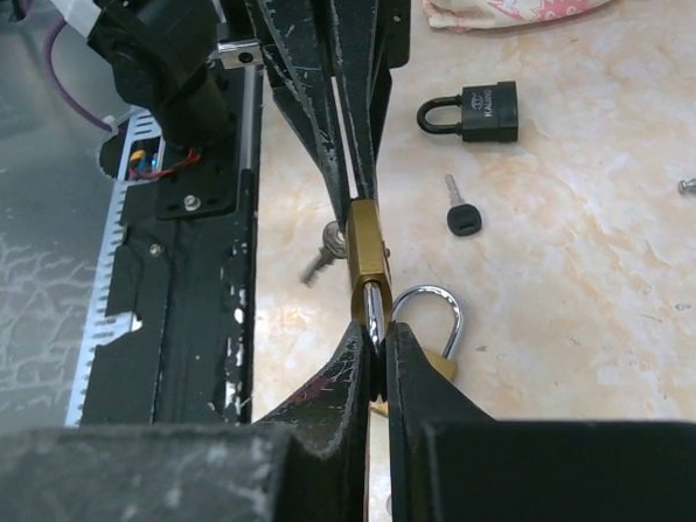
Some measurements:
<question>please estimate depth for the surface at (505, 103)</question>
<answer>The depth is 16.5 inches.</answer>
<question>depth from camera for the surface at (284, 14)</question>
<answer>About 6.2 inches.</answer>
<question>Using depth, how far is the surface at (62, 194) from the surface at (284, 14)?</question>
<answer>Looks like 16.3 inches.</answer>
<question>What's the as-the-crow-flies distance from the surface at (154, 57) to the surface at (472, 464)?</question>
<answer>Best guess: 16.1 inches.</answer>
<question>Camera-to-surface at (154, 57) range?</question>
<answer>Maybe 14.9 inches.</answer>
<question>Need depth of the surface at (658, 362) from the camera.</question>
<answer>About 12.5 inches from the camera.</answer>
<question>Which one is less deep in the scene, the surface at (62, 194) or the surface at (472, 464)?</question>
<answer>The surface at (472, 464) sits closer.</answer>
<question>Distance of the surface at (570, 284) from the lens?</question>
<answer>The surface at (570, 284) sits about 14.1 inches away.</answer>
